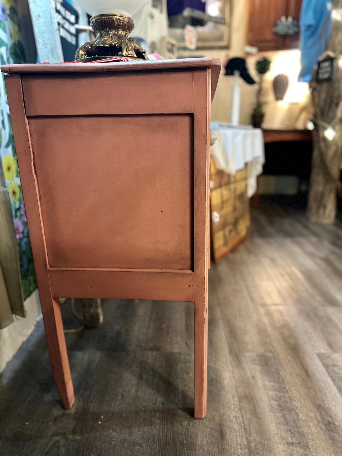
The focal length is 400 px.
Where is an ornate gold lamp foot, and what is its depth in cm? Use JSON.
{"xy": [111, 40], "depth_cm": 88.7}
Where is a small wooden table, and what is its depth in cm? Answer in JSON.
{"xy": [116, 187], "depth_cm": 82.8}
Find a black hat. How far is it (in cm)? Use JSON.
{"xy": [240, 68], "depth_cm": 219.8}
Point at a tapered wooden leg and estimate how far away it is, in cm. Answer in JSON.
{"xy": [200, 352], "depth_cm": 91.6}
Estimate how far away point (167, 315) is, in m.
1.40
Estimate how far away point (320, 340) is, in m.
1.24
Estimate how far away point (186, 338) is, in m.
1.26
